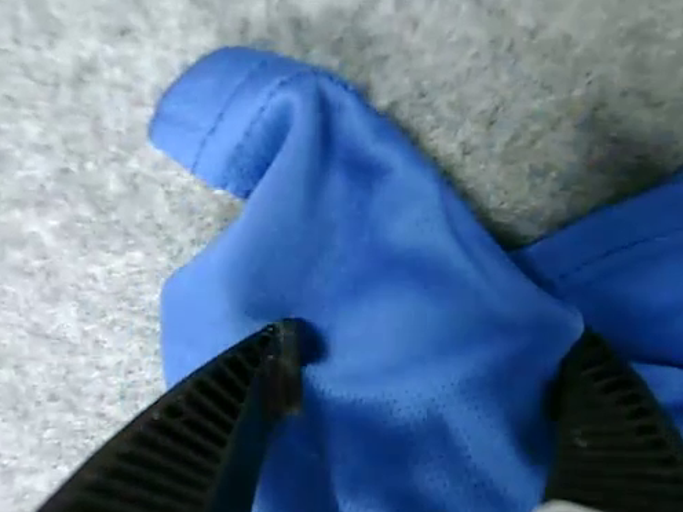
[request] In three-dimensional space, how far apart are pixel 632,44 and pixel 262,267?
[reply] around 0.080 metres
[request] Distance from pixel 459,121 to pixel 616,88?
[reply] around 0.029 metres
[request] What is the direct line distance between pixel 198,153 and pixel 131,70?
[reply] around 0.019 metres
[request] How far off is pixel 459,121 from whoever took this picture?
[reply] around 0.122 metres
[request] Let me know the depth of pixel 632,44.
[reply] around 0.113 metres
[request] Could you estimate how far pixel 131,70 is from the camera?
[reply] around 0.114 metres
